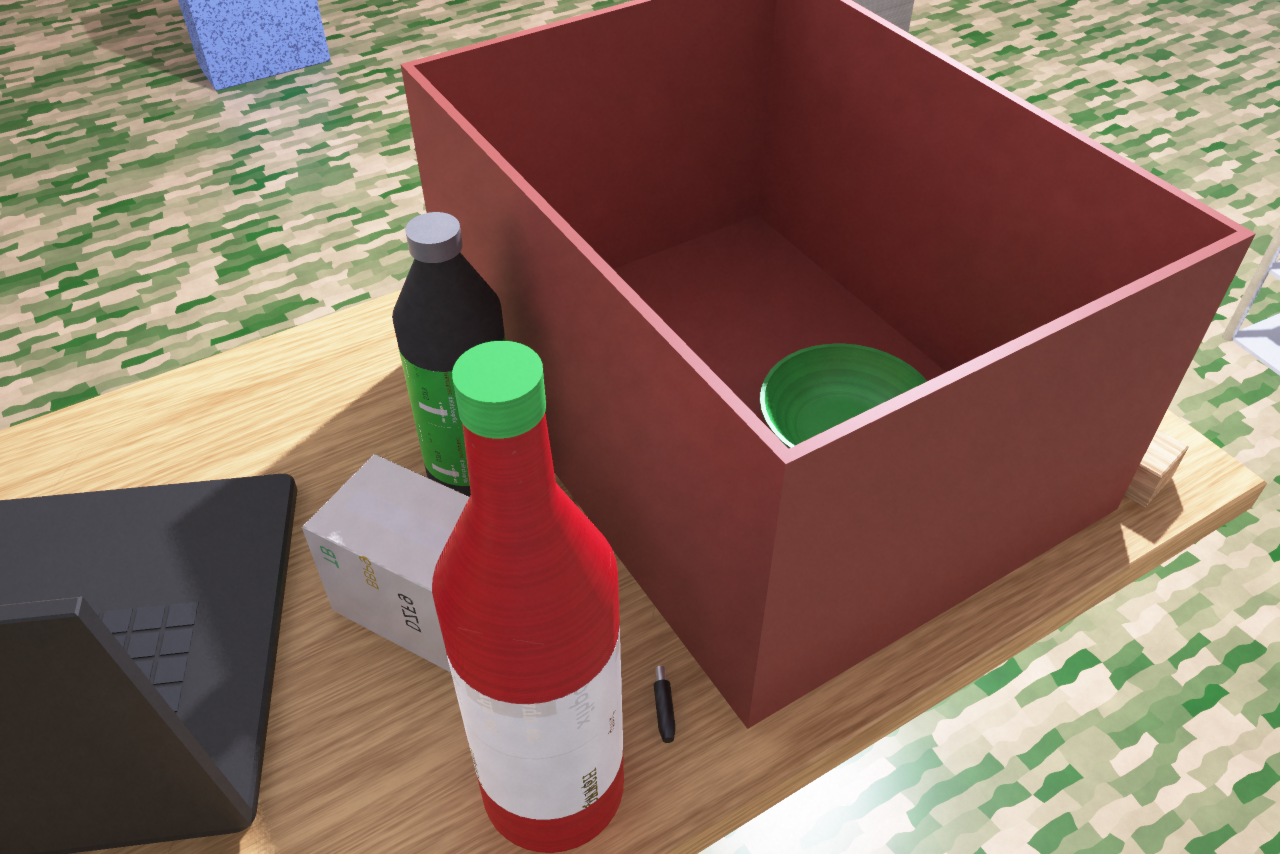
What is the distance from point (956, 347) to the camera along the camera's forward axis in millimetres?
766

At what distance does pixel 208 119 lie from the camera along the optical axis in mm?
2493

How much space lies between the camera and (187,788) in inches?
19.56

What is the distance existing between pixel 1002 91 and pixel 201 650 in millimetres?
579

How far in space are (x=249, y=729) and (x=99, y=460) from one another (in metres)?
0.264

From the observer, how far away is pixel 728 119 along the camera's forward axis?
839 millimetres

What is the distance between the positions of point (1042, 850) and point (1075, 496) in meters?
0.835

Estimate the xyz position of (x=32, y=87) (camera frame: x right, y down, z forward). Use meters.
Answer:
(-1.492, -0.834, 2.601)

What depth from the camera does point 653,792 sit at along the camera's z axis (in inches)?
22.20

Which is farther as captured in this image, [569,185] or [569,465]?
[569,185]

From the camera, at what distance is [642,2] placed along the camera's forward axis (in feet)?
2.391

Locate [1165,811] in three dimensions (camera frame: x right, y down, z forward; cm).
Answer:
(65.6, 48.0, 132.3)

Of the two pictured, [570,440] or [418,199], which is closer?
[570,440]

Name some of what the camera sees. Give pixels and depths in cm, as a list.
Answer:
- plug (664,706): 58.8 cm

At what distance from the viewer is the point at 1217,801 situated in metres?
1.332

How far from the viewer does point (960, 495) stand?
54.6cm

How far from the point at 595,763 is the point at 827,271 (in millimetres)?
502

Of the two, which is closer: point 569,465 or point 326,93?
point 569,465
